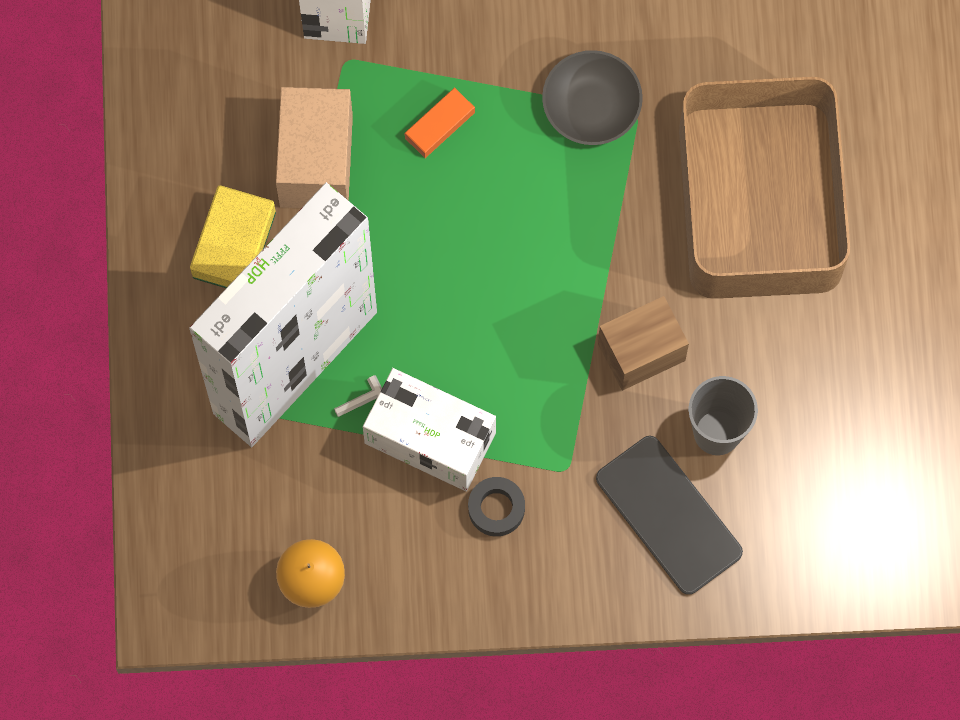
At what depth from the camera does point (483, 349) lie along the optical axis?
12.071 ft

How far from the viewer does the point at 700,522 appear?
3.624 metres

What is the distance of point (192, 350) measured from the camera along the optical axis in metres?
3.680

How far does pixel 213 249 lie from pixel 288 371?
7.43 inches

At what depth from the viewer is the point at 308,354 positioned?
3.571 metres

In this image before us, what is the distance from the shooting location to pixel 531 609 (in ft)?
11.842

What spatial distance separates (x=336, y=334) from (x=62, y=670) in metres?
0.793

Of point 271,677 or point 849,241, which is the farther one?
point 271,677

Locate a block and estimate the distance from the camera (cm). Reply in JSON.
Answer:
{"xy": [439, 122], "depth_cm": 372.3}

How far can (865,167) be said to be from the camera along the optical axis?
3731mm

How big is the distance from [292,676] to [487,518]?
2.203ft

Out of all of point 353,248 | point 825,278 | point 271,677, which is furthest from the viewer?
point 271,677

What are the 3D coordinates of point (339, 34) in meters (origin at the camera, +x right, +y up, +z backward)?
(-0.144, 0.334, -3.746)

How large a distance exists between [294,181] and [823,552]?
642 millimetres

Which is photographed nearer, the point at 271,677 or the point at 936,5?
the point at 936,5

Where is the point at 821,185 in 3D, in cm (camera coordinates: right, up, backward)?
(34.8, 17.8, -372.3)

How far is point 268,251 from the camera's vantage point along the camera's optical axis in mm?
3373

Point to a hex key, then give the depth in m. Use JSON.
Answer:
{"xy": [361, 398], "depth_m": 3.657}

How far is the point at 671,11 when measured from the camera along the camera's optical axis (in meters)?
3.776
